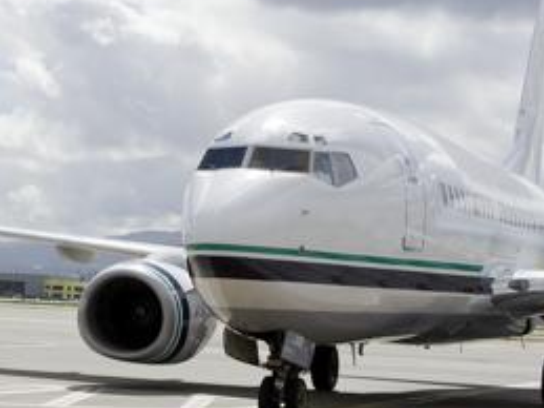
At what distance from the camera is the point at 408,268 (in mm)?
19039

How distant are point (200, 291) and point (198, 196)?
44.4 inches

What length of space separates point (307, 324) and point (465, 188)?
6.21 meters

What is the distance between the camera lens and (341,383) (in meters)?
27.7

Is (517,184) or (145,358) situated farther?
(517,184)

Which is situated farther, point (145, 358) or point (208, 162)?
point (145, 358)

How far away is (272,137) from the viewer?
56.1ft

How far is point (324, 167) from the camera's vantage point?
17355mm

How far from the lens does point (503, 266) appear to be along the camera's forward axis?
23.6 meters

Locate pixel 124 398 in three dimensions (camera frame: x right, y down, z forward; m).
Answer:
(-2.19, 2.90, 20.54)

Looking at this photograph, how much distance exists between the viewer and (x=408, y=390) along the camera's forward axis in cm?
2660

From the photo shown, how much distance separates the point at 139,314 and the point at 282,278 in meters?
6.69

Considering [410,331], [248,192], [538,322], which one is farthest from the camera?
[538,322]

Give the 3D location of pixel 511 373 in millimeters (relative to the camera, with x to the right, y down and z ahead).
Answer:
(6225, 4420, 36752)

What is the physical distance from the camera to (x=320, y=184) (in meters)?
17.1

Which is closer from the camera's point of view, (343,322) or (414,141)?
(343,322)

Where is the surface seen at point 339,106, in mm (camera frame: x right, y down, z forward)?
(908, -1329, 19094)

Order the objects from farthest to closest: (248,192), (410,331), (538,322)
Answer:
(538,322) → (410,331) → (248,192)

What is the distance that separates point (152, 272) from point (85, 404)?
3345 millimetres

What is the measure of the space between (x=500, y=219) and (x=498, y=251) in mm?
935

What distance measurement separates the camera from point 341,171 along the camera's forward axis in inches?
694

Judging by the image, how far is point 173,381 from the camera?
2535 centimetres

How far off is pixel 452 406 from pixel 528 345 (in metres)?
51.3
